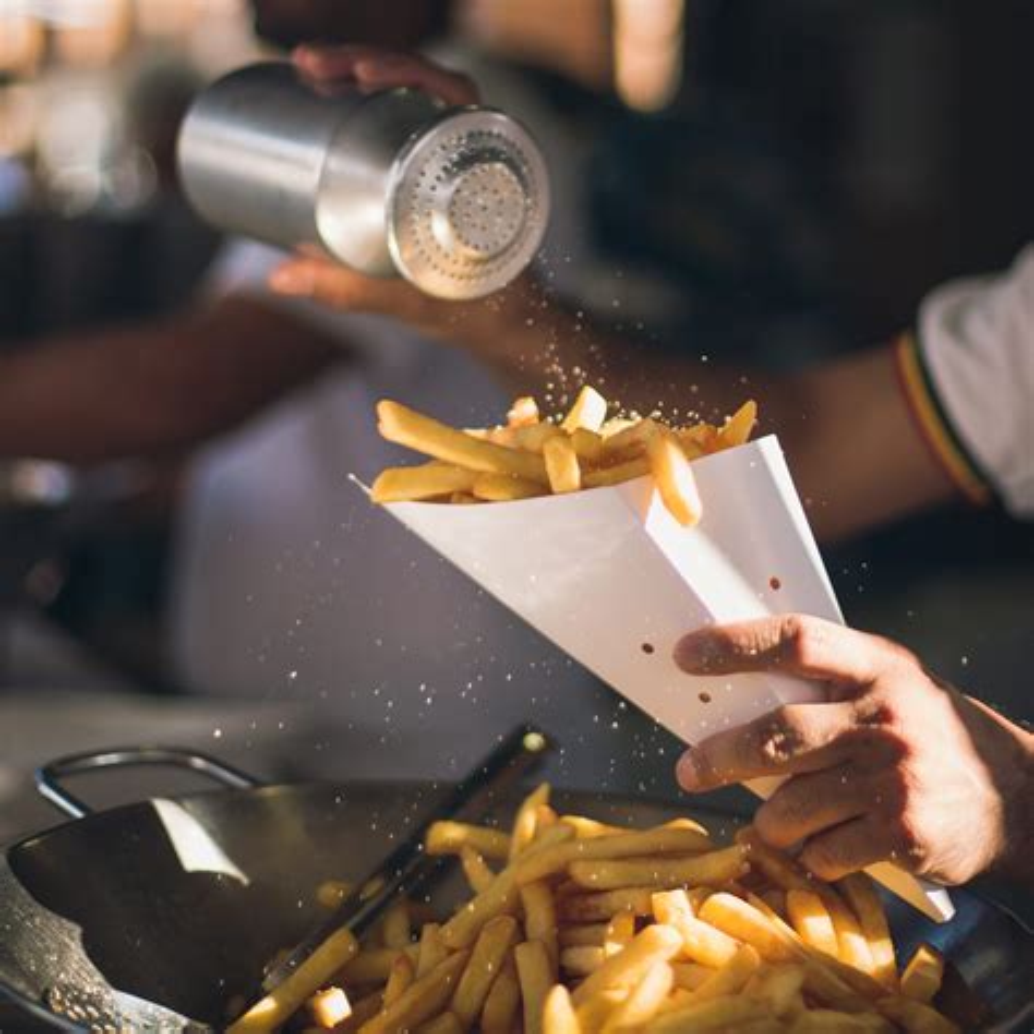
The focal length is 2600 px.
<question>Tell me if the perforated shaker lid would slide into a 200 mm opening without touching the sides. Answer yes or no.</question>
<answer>Yes</answer>
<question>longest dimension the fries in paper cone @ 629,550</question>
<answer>Roughly 262 mm</answer>
